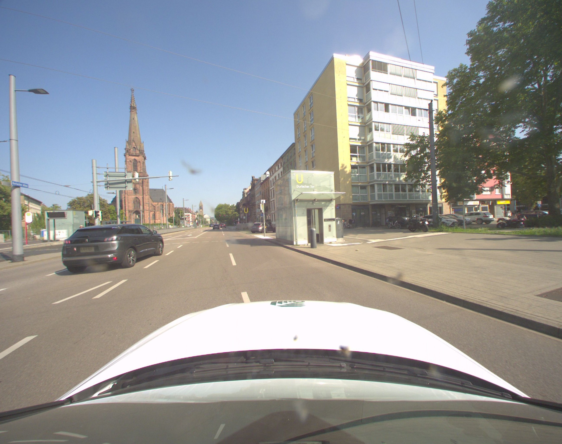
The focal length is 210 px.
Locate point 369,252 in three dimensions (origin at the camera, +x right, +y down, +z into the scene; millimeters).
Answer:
(3732, 1371, 9312)

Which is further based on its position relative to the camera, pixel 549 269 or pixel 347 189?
pixel 347 189

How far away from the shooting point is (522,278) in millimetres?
4839

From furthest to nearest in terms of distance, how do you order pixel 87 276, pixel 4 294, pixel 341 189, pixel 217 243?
pixel 341 189
pixel 217 243
pixel 87 276
pixel 4 294

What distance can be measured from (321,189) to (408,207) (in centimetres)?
2452

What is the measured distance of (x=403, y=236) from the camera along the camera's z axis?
1440cm

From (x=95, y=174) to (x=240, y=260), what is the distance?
54.8 ft

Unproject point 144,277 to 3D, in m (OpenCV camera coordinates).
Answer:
(-4.35, 1.72, 6.49)

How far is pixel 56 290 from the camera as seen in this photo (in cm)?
561

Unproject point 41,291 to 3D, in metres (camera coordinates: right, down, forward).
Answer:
(-6.47, 1.85, 5.60)

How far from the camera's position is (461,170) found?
15.6 metres

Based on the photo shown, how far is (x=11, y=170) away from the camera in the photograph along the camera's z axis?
10232mm

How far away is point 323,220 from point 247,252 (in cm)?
488

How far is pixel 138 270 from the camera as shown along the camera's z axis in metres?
7.36

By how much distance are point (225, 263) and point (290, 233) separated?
4877mm

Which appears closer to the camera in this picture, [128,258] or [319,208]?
[128,258]

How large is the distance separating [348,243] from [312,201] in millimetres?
3350

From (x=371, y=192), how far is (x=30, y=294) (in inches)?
1193

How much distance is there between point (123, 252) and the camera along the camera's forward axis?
7.28m

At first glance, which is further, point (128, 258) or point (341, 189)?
point (341, 189)

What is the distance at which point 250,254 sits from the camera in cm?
1016

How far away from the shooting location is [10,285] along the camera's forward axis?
21.2 feet

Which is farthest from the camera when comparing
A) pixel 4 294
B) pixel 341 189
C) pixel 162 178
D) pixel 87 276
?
pixel 341 189
